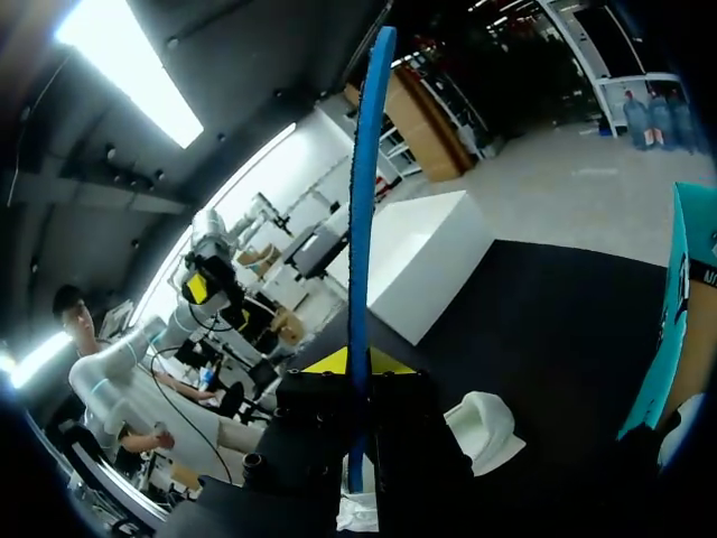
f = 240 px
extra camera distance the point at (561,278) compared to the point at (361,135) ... 0.7 feet
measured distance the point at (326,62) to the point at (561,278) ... 16.2 feet
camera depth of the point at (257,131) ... 13.4 feet
